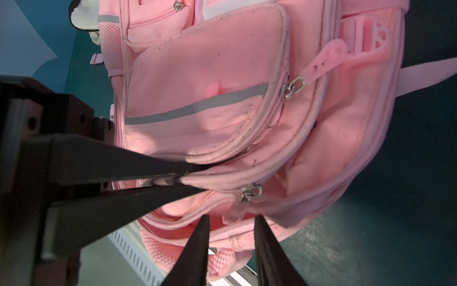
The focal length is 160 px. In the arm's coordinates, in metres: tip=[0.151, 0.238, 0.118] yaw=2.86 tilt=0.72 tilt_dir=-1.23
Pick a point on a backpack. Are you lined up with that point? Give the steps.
Backpack: pixel (257, 88)
Spot straight below the gripper: (243, 217)
Offset right in the picture ≈ 0.013 m
Offset up in the picture ≈ 0.087 m
Picture right, in the arm's axes = (cos(yaw), sin(yaw)) = (cos(2.86), sin(2.86)) = (-0.961, 0.278)
Picture up, in the arm's axes = (-sin(yaw), cos(yaw)) = (-0.278, -0.961)
Move = offset right · picture right + offset up · picture up = 0.013 · (-0.961, 0.278) + 0.087 · (-0.278, -0.961) = (-0.037, -0.080) m
New position = tip + move = (0.151, 0.238) + (-0.037, -0.080) = (0.114, 0.158) m
Distance to move = √((-0.037)² + (-0.080)²) = 0.088 m
Lined up (within 0.02 m)? 0.088 ≥ 0.02, so no
